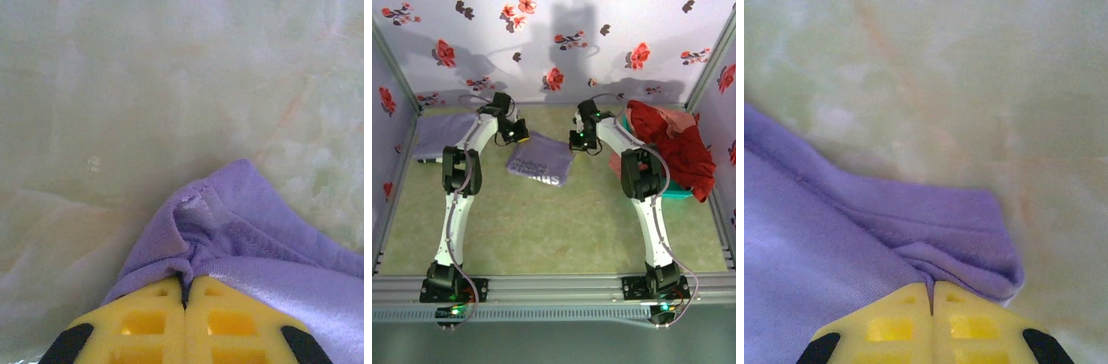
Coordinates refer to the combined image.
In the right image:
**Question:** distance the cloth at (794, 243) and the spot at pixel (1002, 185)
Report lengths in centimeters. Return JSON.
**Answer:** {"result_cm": 7.3}

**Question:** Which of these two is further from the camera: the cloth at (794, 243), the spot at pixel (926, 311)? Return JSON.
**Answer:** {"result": "cloth at (794, 243)"}

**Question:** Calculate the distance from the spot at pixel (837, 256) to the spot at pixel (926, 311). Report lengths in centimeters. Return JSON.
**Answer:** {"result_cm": 4.1}

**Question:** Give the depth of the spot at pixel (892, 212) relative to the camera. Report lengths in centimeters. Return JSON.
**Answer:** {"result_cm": 9.7}

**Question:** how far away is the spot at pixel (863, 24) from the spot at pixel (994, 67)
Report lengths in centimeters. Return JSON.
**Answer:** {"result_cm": 4.5}

